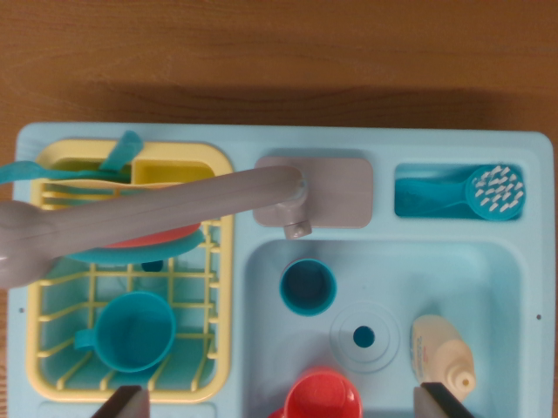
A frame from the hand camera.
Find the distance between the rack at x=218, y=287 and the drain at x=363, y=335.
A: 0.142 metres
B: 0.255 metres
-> A
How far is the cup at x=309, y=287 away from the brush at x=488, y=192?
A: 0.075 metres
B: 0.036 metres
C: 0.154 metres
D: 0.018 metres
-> C
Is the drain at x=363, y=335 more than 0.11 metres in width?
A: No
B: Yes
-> A
